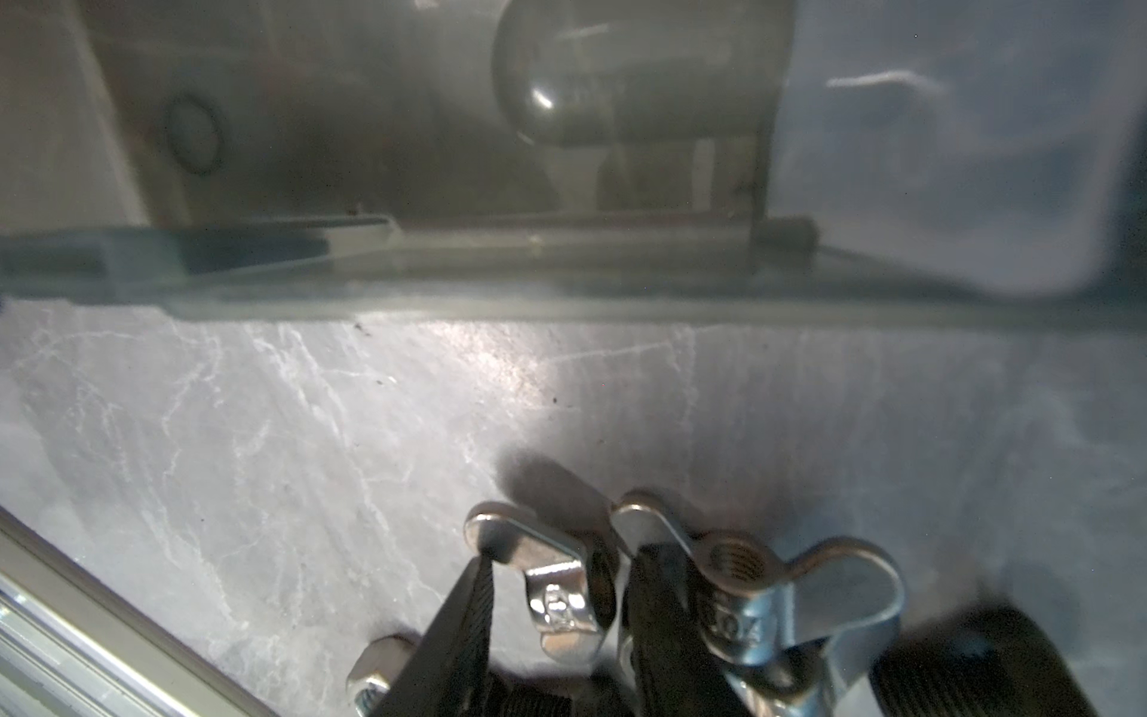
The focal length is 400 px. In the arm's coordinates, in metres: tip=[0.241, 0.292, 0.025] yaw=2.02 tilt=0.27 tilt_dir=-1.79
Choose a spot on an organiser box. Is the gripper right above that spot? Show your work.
Organiser box: pixel (385, 155)
Where the gripper would land: (557, 577)
Error right in the picture ≈ -0.038 m
Error up in the picture ≈ 0.087 m
Picture right, in the arm's axes = (cos(yaw), sin(yaw)) = (cos(2.02), sin(2.02)) = (-0.434, 0.901)
Picture up, in the arm's axes = (-sin(yaw), cos(yaw)) = (-0.901, -0.434)
Move = error right * picture right + error up * picture up = -0.038 * (-0.434, 0.901) + 0.087 * (-0.901, -0.434) = (-0.062, -0.072) m
New position = tip + move = (0.241, 0.292) + (-0.062, -0.072) = (0.179, 0.220) m
Length of the move = sqrt((-0.062)^2 + (-0.072)^2) = 0.095 m
Lined up (within 0.02 m)? 0.095 >= 0.02, so no
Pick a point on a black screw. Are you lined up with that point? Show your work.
Black screw: pixel (967, 670)
Where the gripper would land: (557, 577)
Error right in the picture ≈ 0.087 m
Error up in the picture ≈ -0.009 m
Picture right, in the arm's axes = (cos(yaw), sin(yaw)) = (cos(2.02), sin(2.02)) = (-0.434, 0.901)
Picture up, in the arm's axes = (-sin(yaw), cos(yaw)) = (-0.901, -0.434)
Move = error right * picture right + error up * picture up = 0.087 * (-0.434, 0.901) + (-0.009) * (-0.901, -0.434) = (-0.030, 0.082) m
New position = tip + move = (0.241, 0.292) + (-0.030, 0.082) = (0.211, 0.374) m
Length of the move = sqrt((-0.030)^2 + 0.082^2) = 0.087 m
Lined up (within 0.02 m)? 0.087 >= 0.02, so no
